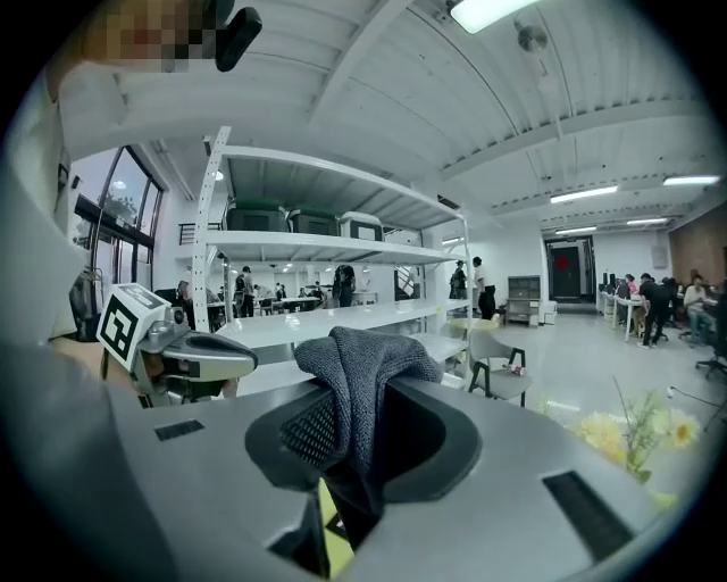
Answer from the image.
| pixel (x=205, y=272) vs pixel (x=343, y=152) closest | pixel (x=205, y=272) |
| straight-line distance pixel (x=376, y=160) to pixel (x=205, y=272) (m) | 2.0 |
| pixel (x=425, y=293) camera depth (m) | 2.0 |
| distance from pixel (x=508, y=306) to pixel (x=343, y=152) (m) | 5.1 |
